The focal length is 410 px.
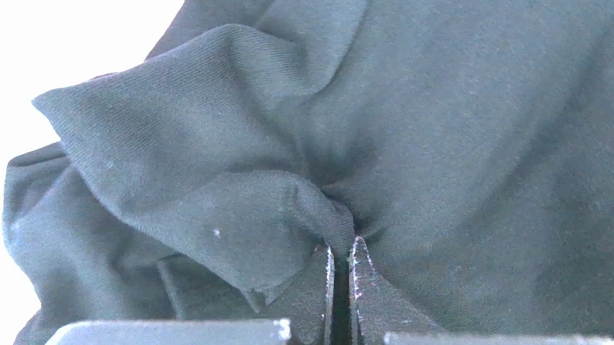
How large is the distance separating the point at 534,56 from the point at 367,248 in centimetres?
9.5

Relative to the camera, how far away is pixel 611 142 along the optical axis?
13.3 cm

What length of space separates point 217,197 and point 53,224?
5.9 cm

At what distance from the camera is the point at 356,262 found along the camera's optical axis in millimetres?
114

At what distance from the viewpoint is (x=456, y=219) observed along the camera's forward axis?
5.53 inches

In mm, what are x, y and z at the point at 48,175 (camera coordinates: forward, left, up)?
(160, 96, -2)

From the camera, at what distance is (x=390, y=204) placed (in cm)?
14.1

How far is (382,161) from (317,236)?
37mm

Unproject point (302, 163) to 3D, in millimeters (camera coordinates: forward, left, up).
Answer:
(153, 1, 3)

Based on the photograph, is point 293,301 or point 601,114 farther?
point 601,114

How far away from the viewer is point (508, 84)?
0.475 feet

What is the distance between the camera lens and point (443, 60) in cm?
14.9

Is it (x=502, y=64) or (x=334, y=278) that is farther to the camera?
(x=502, y=64)

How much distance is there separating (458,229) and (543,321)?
43 mm

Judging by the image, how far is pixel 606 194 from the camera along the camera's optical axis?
0.130m

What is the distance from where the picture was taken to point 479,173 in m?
0.142

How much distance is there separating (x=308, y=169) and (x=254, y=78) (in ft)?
0.124

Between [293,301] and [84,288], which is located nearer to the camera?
[293,301]

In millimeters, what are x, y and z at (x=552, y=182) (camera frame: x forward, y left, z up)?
(141, -91, -4)

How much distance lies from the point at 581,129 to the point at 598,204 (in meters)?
0.028

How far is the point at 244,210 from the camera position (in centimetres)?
13.2
